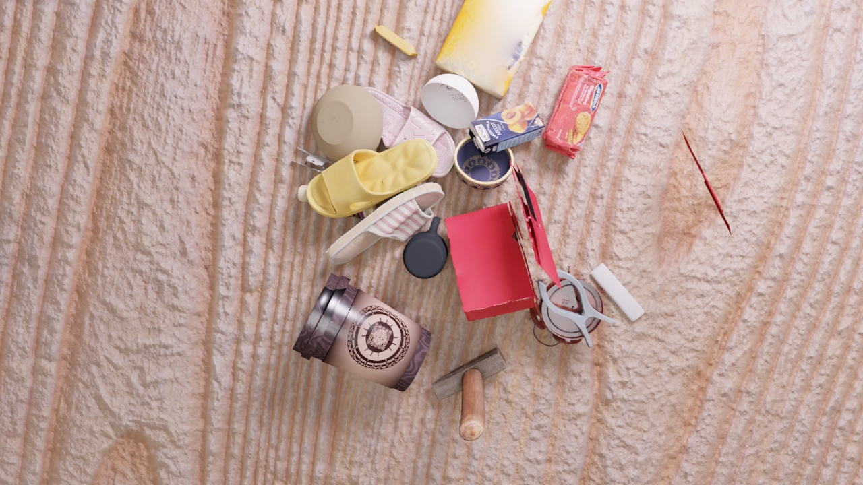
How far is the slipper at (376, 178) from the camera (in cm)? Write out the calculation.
Opposite edges: (309, 204), (431, 146)
Physical size across the line of sight ≈ 25.0 cm
Apparent size = √((431 - 309)² + (204 - 146)²) = 135 px
Focal length ≈ 620 px
Depth = focal length · physical size / apparent size = 620 · 25.0 / 135 = 114.8 cm
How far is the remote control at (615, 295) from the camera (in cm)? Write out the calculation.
Opposite edges: (595, 267), (639, 318)
Physical size across the line of sight ≈ 13.3 cm
Apparent size = √((639 - 595)² + (318 - 267)²) = 67 px
Depth = focal length · physical size / apparent size = 620 · 13.3 / 67 = 123.1 cm
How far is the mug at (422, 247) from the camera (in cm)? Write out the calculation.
Opposite edges: (433, 217), (433, 276)
Physical size across the line of sight ≈ 11.6 cm
Apparent size = 276 - 217 = 59 px
Depth = focal length · physical size / apparent size = 620 · 11.6 / 59 = 121.9 cm
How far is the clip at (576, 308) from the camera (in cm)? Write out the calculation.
Opposite edges: (537, 282), (592, 342)
Physical size across the line of sight ≈ 15.2 cm
Apparent size = √((592 - 537)² + (342 - 282)²) = 81 px
Depth = focal length · physical size / apparent size = 620 · 15.2 / 81 = 116.3 cm
